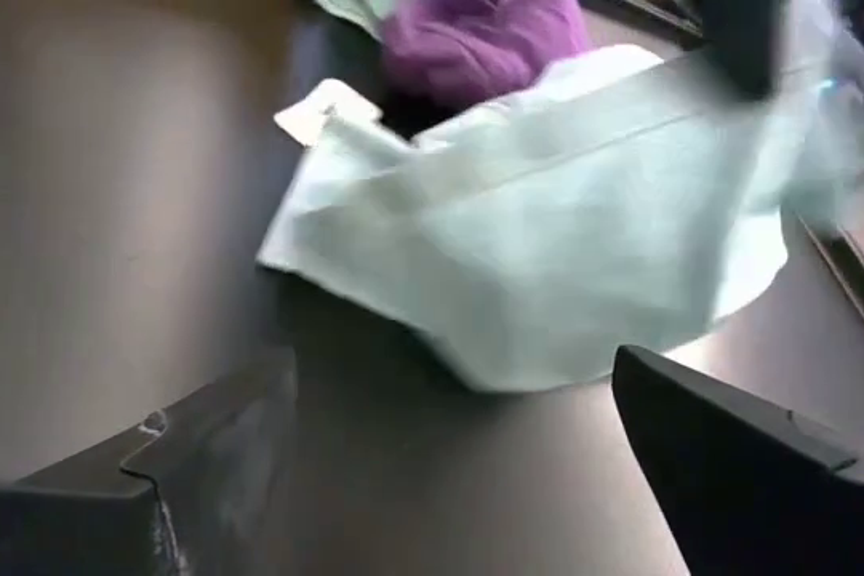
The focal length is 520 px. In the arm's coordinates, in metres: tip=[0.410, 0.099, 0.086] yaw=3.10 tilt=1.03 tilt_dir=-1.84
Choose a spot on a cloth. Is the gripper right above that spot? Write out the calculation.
Cloth: at (469, 50)
Where the gripper would land: (352, 490)
Gap right in the picture ≈ 0.034 m
Gap up in the picture ≈ 0.228 m
Picture right, in the arm's axes = (cos(yaw), sin(yaw)) = (cos(3.10), sin(3.10)) = (-0.999, 0.042)
Picture up, in the arm's axes = (-sin(yaw), cos(yaw)) = (-0.042, -0.999)
Move = gap right × picture right + gap up × picture up = 0.034 × (-0.999, 0.042) + 0.228 × (-0.042, -0.999) = (-0.044, -0.226) m
New position = tip + move = (0.410, 0.099) + (-0.044, -0.226) = (0.366, -0.127) m
Distance to move = √((-0.044)² + (-0.226)²) = 0.230 m
Lined up (within 0.02 m)? 0.230 ≥ 0.02, so no
